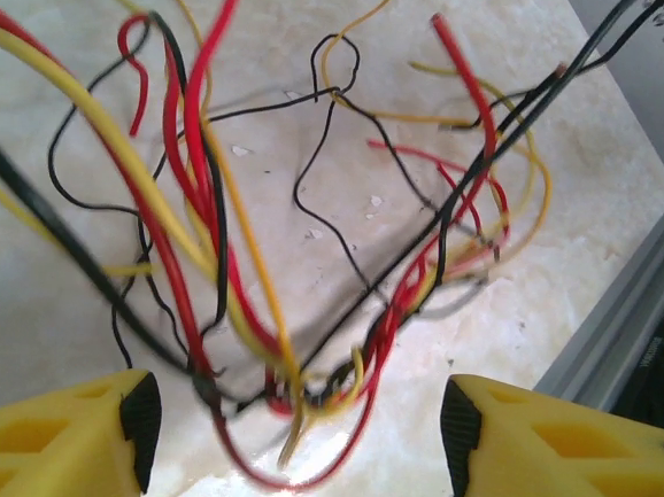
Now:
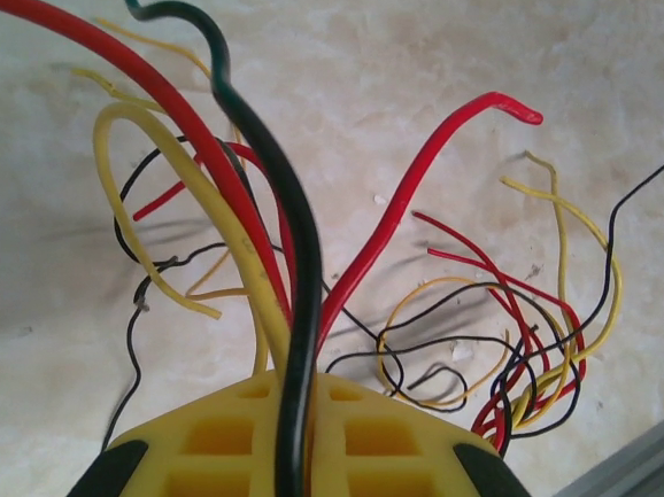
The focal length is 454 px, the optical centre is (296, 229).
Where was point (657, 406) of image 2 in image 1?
[572, 316]
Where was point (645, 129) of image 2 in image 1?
[491, 58]
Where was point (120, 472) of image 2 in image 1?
on the gripper
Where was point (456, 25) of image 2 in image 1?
out of view
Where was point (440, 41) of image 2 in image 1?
out of view
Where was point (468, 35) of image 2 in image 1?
out of view
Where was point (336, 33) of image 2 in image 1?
out of view
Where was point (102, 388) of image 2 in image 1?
out of view
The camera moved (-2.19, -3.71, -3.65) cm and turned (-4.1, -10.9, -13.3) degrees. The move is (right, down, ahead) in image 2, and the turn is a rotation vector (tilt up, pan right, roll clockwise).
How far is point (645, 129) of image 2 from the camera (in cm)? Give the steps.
Match in image 1: (491, 58)
Lens distortion: small
With the camera's turn undone = (491, 58) rotated by (4.1, 10.9, 13.3) degrees = (657, 65)
Parallax in y = 65 - 129 = -64 px
Pixels from centre = 65 - 229 = -164 px
Depth = (focal length · move down - pixels from centre · move ahead) / parallax = (454 · (-3.71) - (-164) · (-3.65)) / (-64) = (-1684.34 - 598.6) / (-64) = -2282.94 / (-64) = 35.7 cm
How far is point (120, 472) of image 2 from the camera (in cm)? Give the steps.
Match in image 1: it moves with the camera, so can't triangulate
Estimated depth ≈ 5.7 cm
